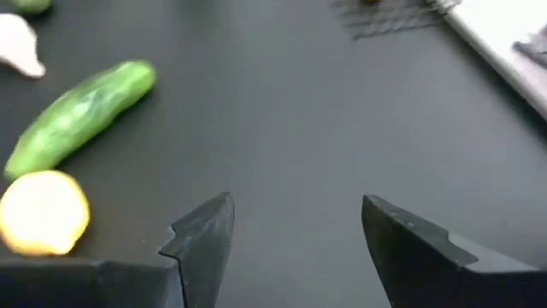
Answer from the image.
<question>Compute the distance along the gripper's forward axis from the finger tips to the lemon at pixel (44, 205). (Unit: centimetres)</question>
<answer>8 cm.</answer>
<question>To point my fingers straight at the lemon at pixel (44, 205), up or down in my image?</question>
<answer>Down.</answer>
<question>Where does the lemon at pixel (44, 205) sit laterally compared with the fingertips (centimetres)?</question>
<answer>18 cm left.</answer>
